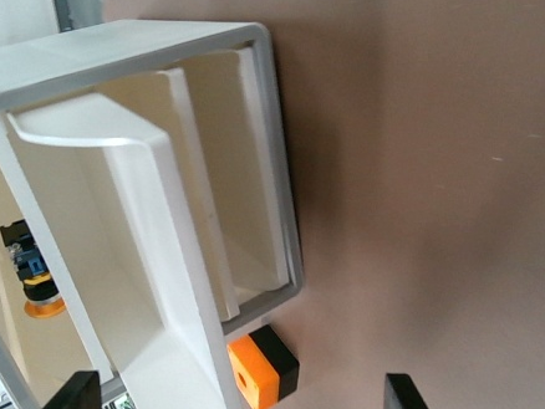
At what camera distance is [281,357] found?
2.013 feet

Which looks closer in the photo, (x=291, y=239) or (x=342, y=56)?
(x=342, y=56)

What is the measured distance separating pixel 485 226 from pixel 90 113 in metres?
0.251

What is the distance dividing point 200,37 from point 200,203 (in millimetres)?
136

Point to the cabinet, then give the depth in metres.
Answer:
[194,250], 0.267 metres

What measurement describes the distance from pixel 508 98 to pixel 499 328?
5.89 inches

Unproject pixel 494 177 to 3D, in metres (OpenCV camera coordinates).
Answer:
(0.127, -0.016, 0.274)

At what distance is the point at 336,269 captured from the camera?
0.455 meters

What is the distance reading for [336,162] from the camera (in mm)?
397

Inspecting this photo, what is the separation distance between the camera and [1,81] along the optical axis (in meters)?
0.348

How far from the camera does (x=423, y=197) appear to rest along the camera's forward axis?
32.8 centimetres

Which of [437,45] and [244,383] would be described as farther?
[244,383]

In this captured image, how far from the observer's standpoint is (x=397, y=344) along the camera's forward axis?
41.3 centimetres

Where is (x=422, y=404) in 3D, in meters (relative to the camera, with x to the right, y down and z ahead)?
(0.040, 0.053, 0.126)

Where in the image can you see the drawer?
(183, 326)

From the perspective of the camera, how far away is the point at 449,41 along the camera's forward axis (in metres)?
0.270

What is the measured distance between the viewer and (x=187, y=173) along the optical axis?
0.419 metres

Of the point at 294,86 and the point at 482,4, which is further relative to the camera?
the point at 294,86

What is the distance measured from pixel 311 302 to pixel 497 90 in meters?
0.326
